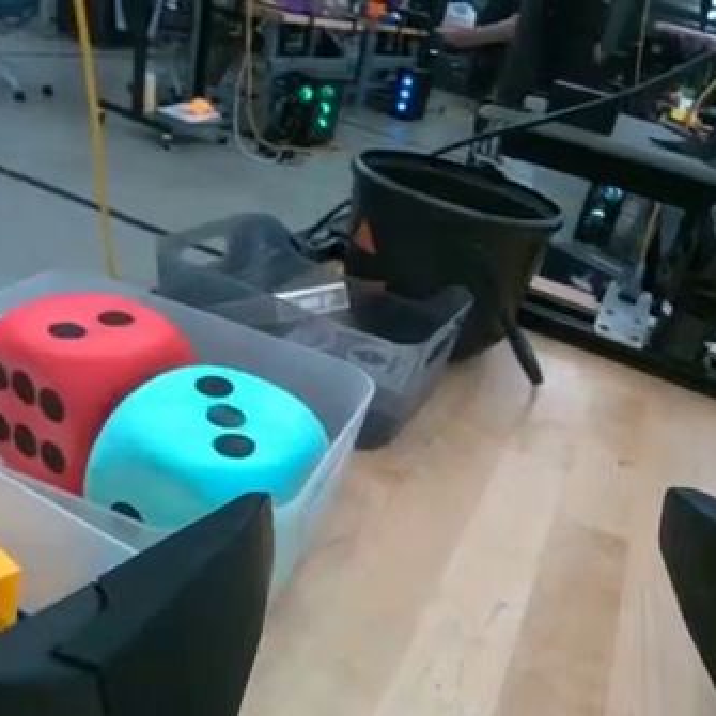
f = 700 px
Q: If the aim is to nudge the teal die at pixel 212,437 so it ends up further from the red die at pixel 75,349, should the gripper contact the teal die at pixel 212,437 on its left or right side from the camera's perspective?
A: left
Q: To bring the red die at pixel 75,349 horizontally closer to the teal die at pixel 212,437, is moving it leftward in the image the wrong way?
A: yes
